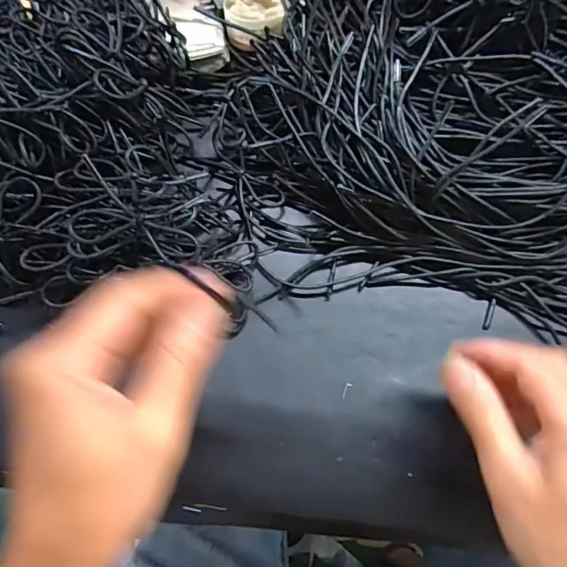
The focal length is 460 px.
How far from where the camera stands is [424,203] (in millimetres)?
294

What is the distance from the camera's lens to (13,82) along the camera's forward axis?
267 mm

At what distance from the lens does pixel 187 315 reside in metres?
0.186

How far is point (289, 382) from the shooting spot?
0.904ft

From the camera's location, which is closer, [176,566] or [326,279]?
[326,279]

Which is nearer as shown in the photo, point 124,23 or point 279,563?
point 124,23

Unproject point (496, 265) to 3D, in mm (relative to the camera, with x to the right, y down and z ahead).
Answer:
(137, -11, 299)

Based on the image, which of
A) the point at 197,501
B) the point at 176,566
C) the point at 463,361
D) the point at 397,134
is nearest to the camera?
the point at 463,361

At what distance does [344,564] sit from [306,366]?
2.439 ft

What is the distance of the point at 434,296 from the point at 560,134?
141mm

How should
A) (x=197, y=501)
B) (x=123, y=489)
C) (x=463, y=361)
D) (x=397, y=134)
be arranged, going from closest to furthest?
(x=123, y=489), (x=463, y=361), (x=197, y=501), (x=397, y=134)

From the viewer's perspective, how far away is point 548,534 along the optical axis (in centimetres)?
18.8

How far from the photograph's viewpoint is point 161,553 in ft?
1.166

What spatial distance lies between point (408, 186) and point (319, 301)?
9.1 centimetres

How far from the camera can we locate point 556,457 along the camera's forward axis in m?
0.195

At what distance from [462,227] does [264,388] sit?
16.0cm

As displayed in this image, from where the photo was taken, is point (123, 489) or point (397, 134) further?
point (397, 134)

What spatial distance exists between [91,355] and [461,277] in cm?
23.2

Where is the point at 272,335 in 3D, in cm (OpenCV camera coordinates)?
(-0.7, 3.2, 28.6)

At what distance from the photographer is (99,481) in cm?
15.7

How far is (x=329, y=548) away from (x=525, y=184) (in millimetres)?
810

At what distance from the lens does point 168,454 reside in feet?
0.564

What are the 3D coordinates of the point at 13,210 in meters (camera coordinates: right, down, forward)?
(-0.159, -0.043, 0.269)
